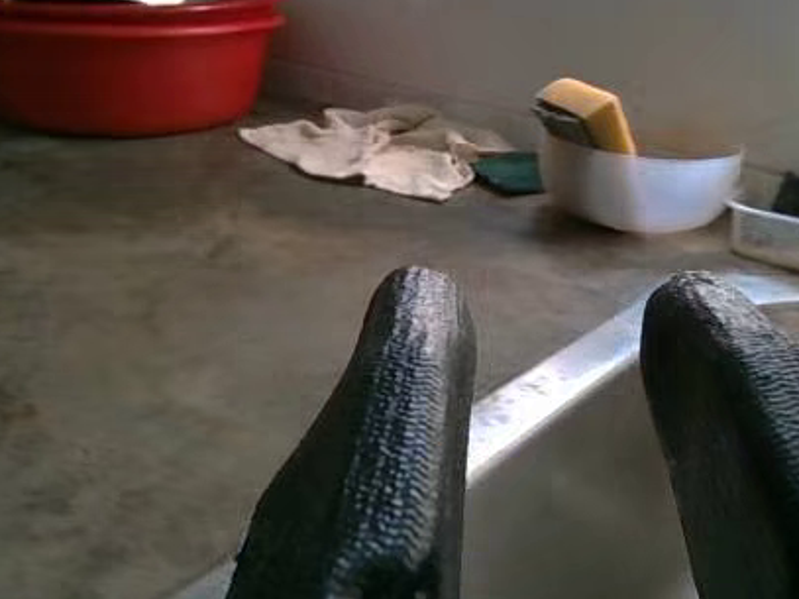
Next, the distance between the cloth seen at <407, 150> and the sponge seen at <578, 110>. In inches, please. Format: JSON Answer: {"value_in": 8.2}
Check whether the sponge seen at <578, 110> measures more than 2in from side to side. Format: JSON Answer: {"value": false}
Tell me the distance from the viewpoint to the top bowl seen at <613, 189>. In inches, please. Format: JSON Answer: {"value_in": 18.9}
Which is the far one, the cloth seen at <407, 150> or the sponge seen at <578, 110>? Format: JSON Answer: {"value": "cloth"}
